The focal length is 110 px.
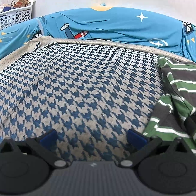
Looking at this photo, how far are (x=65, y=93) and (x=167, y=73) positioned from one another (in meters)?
0.23

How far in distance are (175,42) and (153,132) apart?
0.40 m

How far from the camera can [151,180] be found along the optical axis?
4.1 centimetres

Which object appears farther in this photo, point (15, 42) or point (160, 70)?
point (15, 42)

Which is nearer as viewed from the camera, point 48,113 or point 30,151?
point 30,151

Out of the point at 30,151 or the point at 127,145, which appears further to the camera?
the point at 127,145

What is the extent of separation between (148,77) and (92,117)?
0.17 metres

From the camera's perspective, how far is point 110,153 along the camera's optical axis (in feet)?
0.42

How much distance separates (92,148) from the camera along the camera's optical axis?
0.13 m

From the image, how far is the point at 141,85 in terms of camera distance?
0.23m

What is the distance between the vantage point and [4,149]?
2.31 inches

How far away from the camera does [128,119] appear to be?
0.552 ft

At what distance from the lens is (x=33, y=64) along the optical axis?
306mm

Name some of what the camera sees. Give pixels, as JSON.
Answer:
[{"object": "garment", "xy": [184, 96]}]

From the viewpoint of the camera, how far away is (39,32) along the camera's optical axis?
1.514 ft

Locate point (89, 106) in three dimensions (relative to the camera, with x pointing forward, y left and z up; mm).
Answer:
(184, 14, -13)

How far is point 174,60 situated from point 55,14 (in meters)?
0.57

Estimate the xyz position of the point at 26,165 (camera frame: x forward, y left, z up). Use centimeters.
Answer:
(4.8, 4.2, -3.9)
